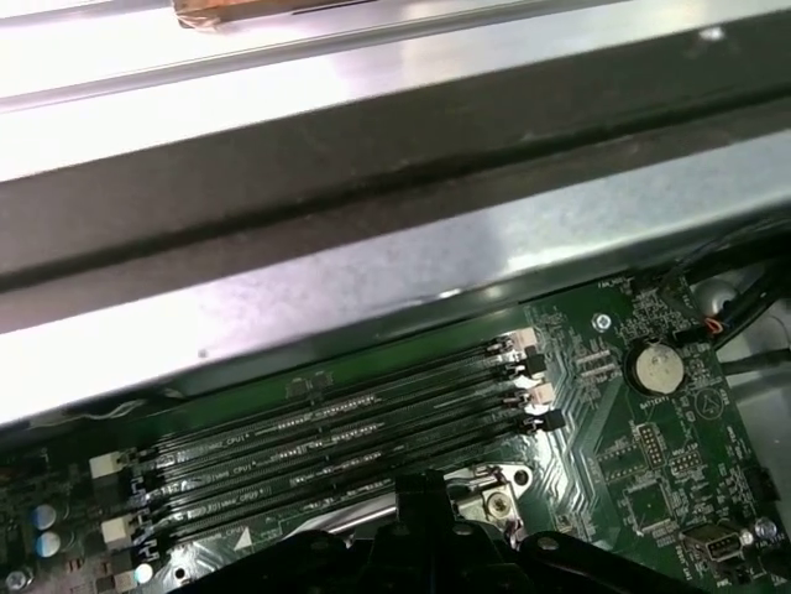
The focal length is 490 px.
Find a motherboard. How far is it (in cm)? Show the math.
Location: (577, 408)
Opposite edges: (62, 436), (746, 434)
Apparent span = √((746 - 62)² + (436 - 434)²) = 684 px
Real span ≈ 26.2 cm
Distance = focal length · real span / apparent span = 490 · 26.2 / 684 = 18.8 cm
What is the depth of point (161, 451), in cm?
17.3
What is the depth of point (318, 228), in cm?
4.0
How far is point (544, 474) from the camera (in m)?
0.186
